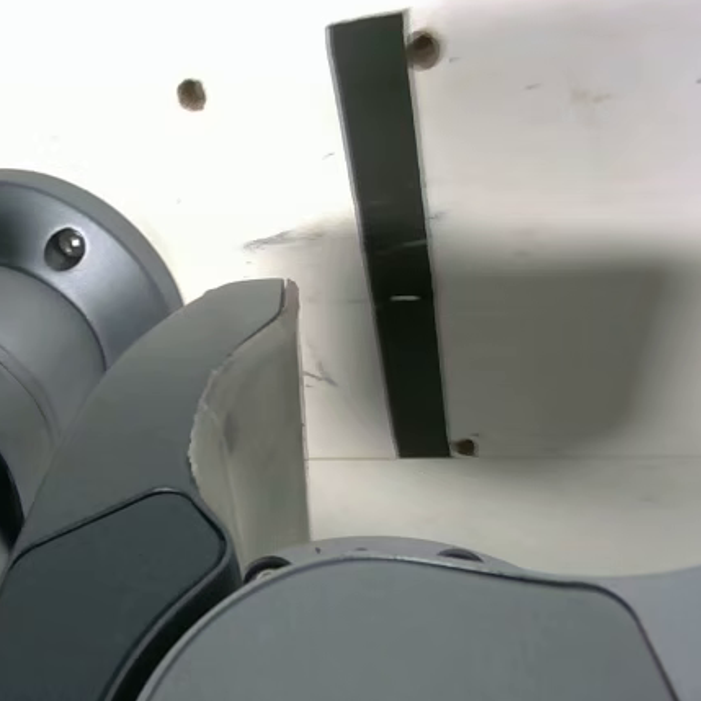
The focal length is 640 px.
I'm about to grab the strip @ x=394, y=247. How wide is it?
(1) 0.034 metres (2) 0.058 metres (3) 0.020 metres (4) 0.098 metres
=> 3
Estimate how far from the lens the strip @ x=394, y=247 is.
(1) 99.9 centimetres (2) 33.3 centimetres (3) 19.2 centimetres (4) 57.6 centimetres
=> 3
